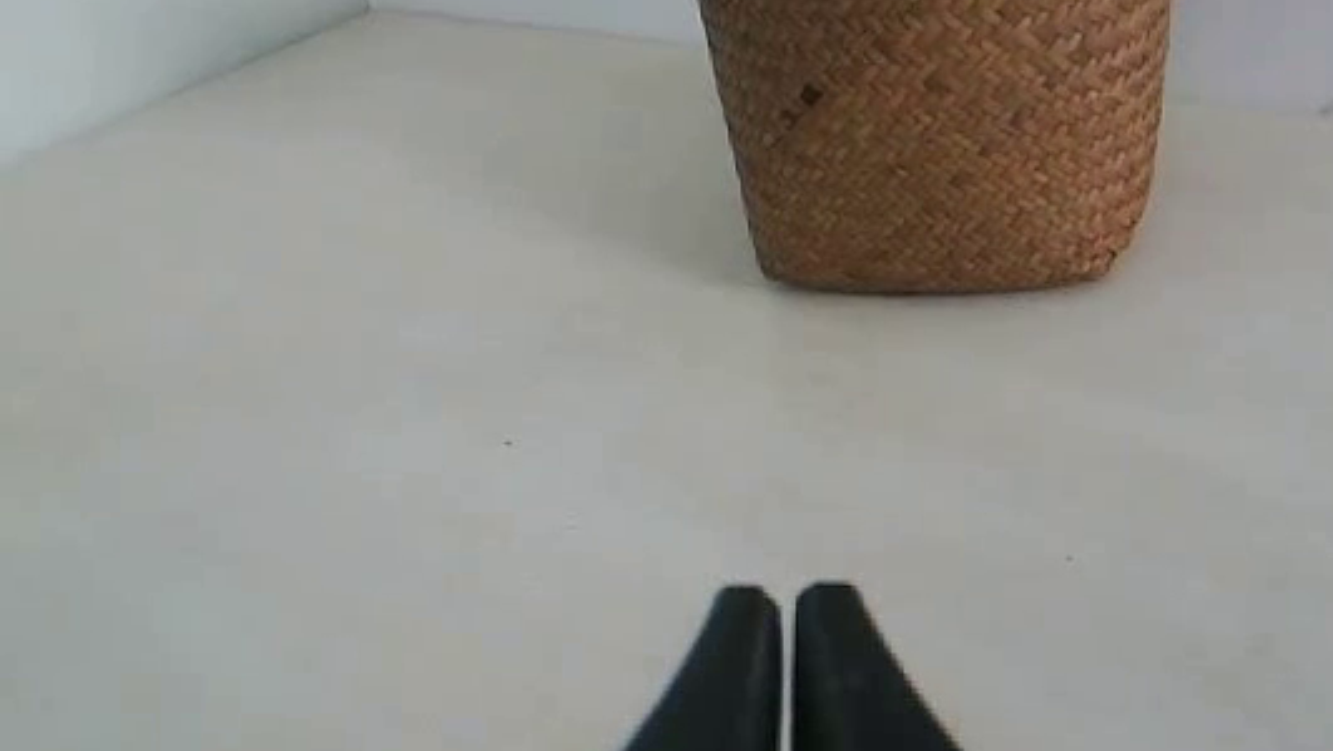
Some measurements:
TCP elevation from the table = 19.8 centimeters
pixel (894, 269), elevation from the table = 2.0 centimeters
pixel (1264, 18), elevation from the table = 5.6 centimeters
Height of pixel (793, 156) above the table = 7.8 centimeters
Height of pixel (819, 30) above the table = 13.4 centimeters
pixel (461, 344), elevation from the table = 0.0 centimeters
